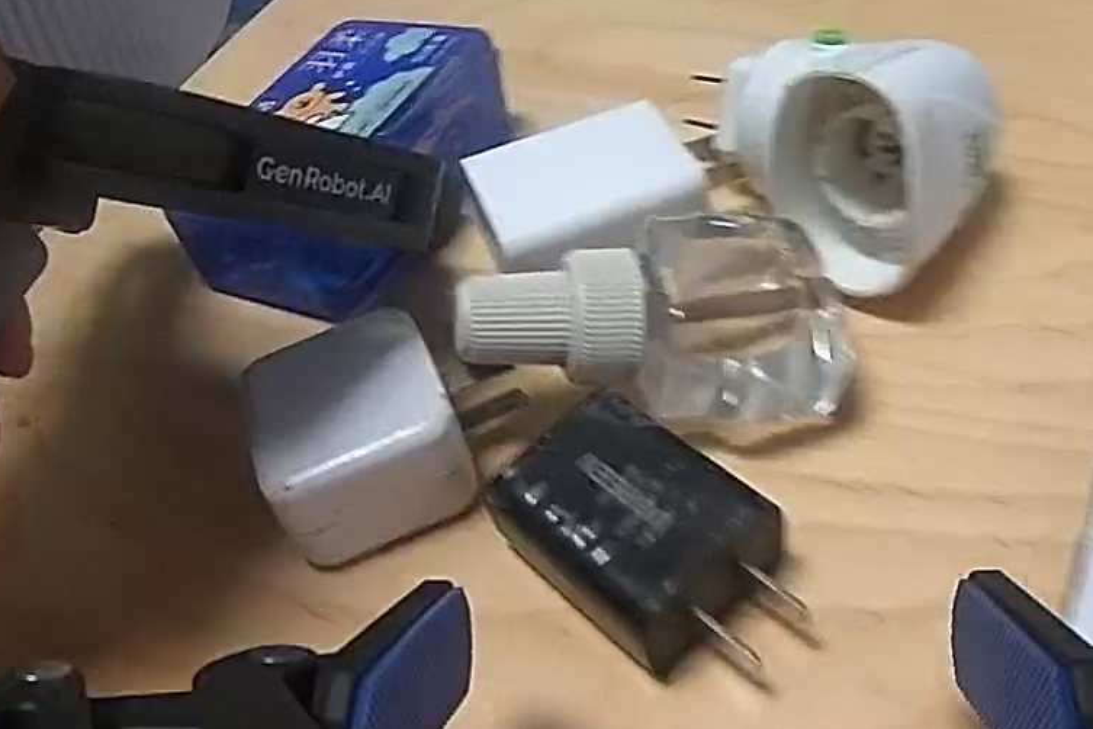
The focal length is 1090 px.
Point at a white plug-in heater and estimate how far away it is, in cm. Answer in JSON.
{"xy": [864, 148], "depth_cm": 24.0}
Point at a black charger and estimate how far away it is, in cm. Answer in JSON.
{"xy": [643, 526], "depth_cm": 18.5}
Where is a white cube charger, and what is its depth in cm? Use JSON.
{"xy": [353, 443], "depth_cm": 19.4}
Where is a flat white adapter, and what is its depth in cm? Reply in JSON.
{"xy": [581, 192], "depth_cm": 24.3}
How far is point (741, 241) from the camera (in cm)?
22.3
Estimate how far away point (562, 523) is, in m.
0.188
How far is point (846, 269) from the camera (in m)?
0.239
